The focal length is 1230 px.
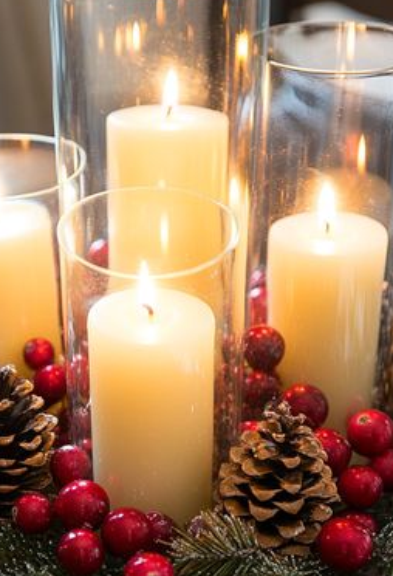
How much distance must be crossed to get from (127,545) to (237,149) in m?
0.25

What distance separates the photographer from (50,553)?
0.64 m

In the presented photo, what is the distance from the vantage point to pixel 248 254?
29.4 inches

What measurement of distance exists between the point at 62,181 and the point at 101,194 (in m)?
0.04

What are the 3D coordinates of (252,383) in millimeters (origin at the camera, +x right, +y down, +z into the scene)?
(33, 55, 719)

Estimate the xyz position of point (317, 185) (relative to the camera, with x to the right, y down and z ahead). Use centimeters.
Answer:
(7, -6, 70)

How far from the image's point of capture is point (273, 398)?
0.72 metres

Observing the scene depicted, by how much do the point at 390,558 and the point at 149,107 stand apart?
29 centimetres

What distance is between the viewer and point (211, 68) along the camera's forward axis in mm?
711

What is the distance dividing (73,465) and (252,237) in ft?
0.58

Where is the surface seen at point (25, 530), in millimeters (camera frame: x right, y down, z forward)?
(-89, 127, 642)

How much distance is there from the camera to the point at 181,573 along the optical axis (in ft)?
2.03

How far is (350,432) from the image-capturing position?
700 millimetres

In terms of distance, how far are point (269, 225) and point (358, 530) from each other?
0.62 ft

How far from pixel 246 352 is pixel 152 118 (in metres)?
0.15

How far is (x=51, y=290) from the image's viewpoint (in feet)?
2.48

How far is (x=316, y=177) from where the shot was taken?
2.30 feet

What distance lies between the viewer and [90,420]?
0.66m
